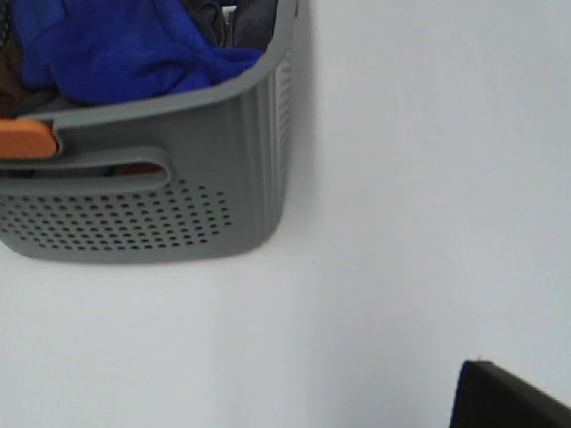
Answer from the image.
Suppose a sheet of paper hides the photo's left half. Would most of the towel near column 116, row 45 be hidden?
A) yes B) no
A) yes
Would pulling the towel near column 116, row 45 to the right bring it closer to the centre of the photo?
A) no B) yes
B) yes
